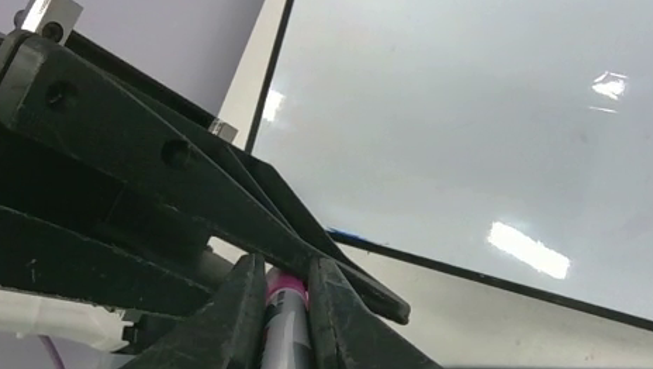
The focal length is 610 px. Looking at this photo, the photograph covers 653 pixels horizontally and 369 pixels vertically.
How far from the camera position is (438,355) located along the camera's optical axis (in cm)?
47.9

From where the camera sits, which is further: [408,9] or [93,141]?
[408,9]

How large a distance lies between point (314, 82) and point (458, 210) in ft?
0.410

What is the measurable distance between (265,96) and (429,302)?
8.50 inches

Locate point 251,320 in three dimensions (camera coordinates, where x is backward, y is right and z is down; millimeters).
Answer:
(-100, -13, 22)

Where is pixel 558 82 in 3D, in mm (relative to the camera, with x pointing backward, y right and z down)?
(-364, 135, -60)

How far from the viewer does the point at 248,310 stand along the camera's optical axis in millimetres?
103

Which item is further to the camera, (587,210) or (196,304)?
(587,210)

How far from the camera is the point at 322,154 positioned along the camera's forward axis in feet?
1.303

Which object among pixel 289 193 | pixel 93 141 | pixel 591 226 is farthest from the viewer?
pixel 591 226

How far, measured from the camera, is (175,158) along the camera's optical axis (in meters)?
0.164

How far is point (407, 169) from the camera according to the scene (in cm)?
38.1

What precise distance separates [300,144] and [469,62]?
0.117m

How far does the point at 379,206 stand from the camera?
0.383m

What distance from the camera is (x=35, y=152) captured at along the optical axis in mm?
152

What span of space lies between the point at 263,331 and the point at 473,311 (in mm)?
385

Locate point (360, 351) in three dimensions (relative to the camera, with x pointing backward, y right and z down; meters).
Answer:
(-0.085, 0.005, 0.023)

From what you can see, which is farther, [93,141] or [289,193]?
[289,193]

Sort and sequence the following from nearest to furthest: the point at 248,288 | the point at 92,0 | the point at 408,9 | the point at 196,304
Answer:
the point at 248,288
the point at 196,304
the point at 408,9
the point at 92,0

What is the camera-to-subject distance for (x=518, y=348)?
43.4 cm

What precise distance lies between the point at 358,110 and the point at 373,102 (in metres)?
0.011

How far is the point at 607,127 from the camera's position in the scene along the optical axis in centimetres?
35.4

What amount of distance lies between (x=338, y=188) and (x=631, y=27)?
0.194 meters
